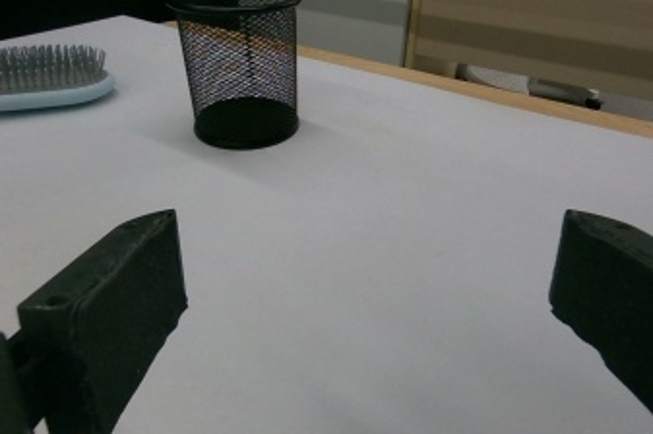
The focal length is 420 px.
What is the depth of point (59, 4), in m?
1.29
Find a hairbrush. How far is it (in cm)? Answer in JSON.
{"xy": [30, 76], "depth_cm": 37.7}
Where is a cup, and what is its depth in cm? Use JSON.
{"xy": [235, 61], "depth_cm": 27.0}
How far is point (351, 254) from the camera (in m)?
0.22
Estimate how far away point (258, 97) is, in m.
0.29
